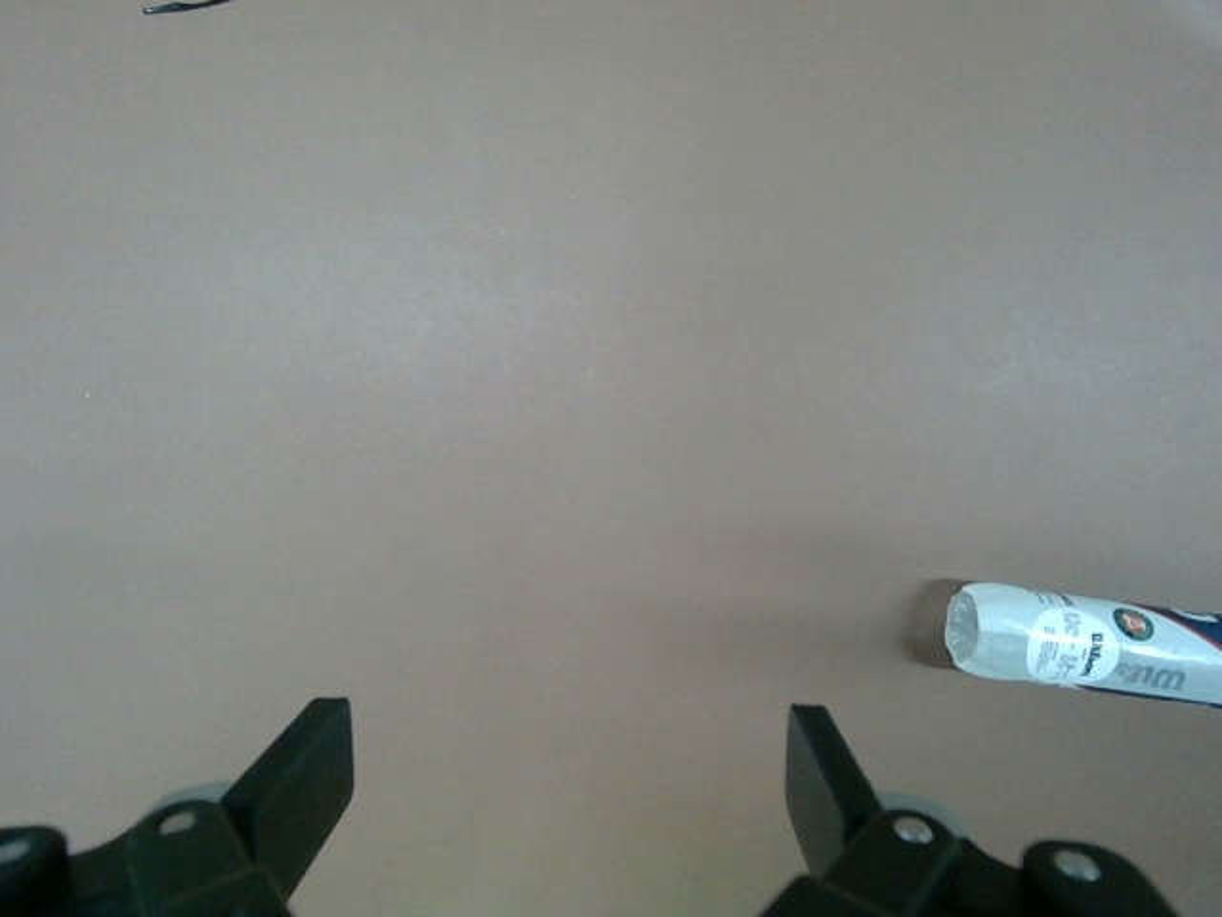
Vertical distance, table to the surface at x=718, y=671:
0.000 m.
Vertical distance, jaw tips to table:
0.466 m.
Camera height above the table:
0.624 m.
